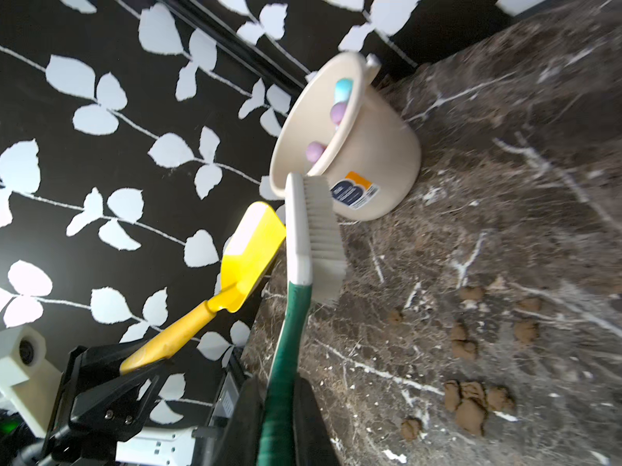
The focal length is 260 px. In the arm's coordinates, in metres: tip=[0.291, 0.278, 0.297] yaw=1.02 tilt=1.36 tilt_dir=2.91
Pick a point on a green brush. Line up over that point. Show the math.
Green brush: pixel (315, 261)
Spot straight below the gripper: (275, 388)
Offset right in the picture: about 0.014 m
Offset up in the picture: about 0.050 m
Picture right, in the arm's axes = (cos(yaw), sin(yaw)) = (cos(1.02), sin(1.02)) = (0.523, 0.852)
Picture up, in the arm's axes = (-sin(yaw), cos(yaw)) = (-0.852, 0.523)
Move = offset right * picture right + offset up * picture up = 0.014 * (0.523, 0.852) + 0.050 * (-0.852, 0.523) = (-0.035, 0.038) m
Target = tip + move = (0.291, 0.278) + (-0.035, 0.038) = (0.256, 0.316) m
Distance to move = sqrt((-0.035)^2 + 0.038^2) = 0.052 m
Lined up already (within 0.02 m)? 0.052 >= 0.02, so no
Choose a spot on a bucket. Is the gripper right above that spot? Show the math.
Bucket: pixel (369, 160)
Spot straight below the gripper: (275, 388)
Offset right in the picture: about -0.009 m (measured in the arm's xy plane; from this camera angle, the point appears right of the landing spot)
Offset up in the picture: about 0.289 m
Picture right, in the arm's axes = (cos(yaw), sin(yaw)) = (cos(1.02), sin(1.02)) = (0.523, 0.852)
Picture up, in the arm's axes = (-sin(yaw), cos(yaw)) = (-0.852, 0.523)
Move = offset right * picture right + offset up * picture up = -0.009 * (0.523, 0.852) + 0.289 * (-0.852, 0.523) = (-0.251, 0.143) m
Target = tip + move = (0.291, 0.278) + (-0.251, 0.143) = (0.040, 0.421) m
Distance to move = sqrt((-0.251)^2 + 0.143^2) = 0.289 m
Lined up (within 0.02 m)? 0.289 >= 0.02, so no
